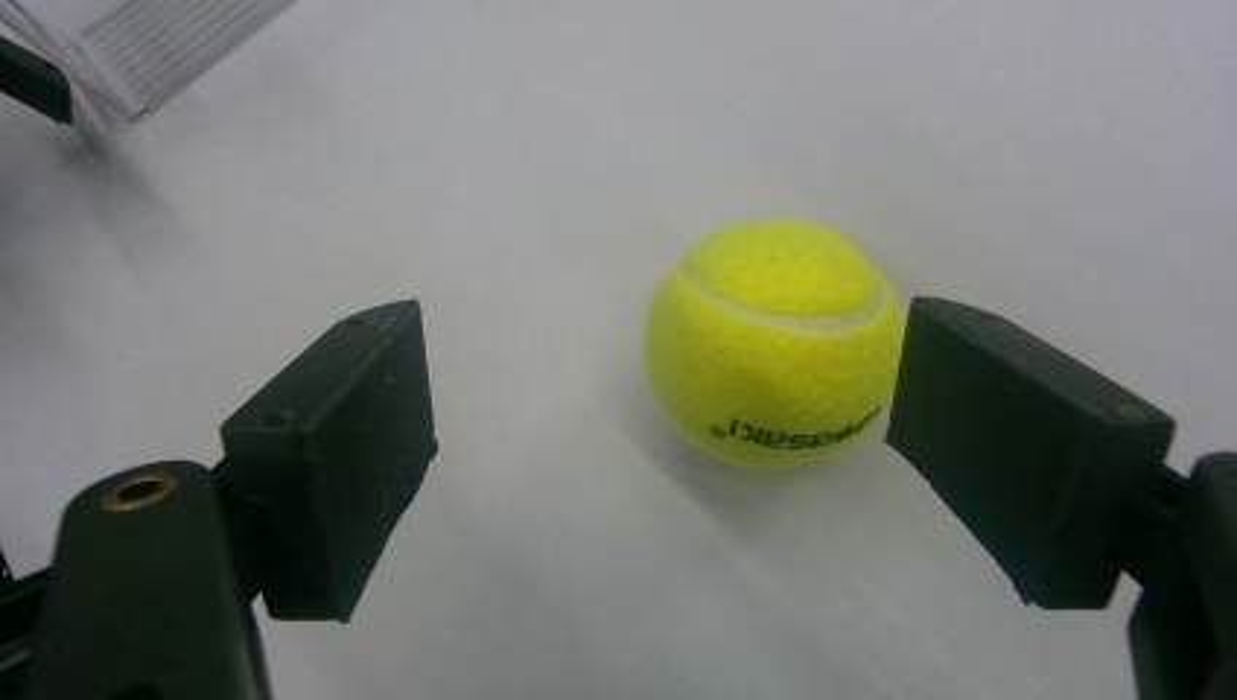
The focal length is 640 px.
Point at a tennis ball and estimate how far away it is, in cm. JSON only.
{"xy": [774, 313], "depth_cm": 14.0}
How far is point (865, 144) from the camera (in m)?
0.228
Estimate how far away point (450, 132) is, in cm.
27.2
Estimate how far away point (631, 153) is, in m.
0.248
